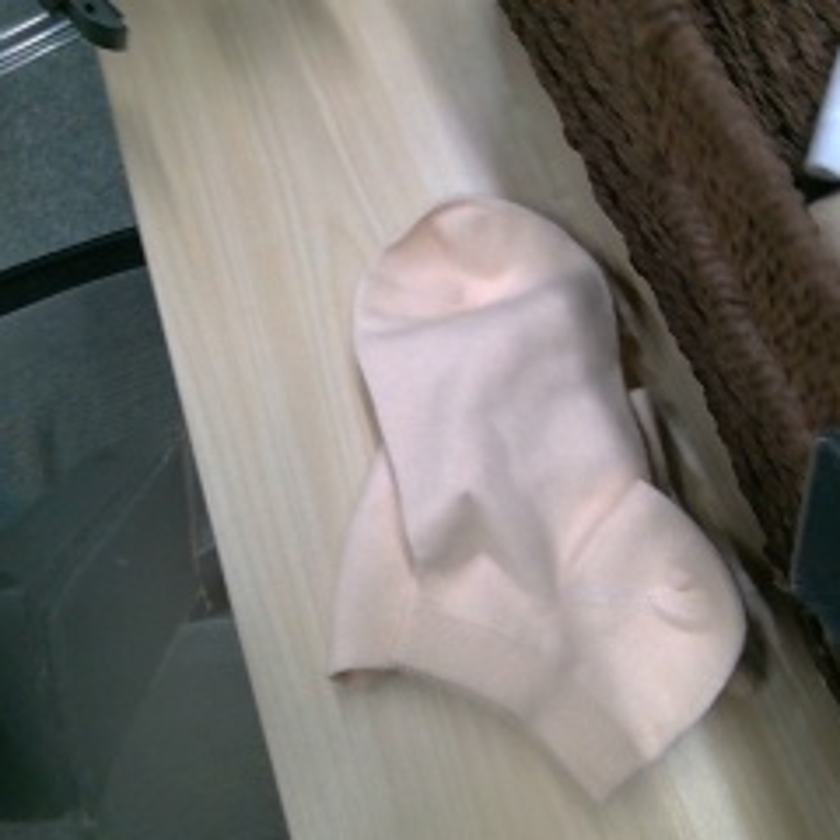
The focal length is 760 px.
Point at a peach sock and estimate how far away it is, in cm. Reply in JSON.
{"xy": [537, 586], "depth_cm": 22.6}
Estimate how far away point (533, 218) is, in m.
0.26
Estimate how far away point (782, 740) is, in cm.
20.2
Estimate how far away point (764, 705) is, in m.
0.21
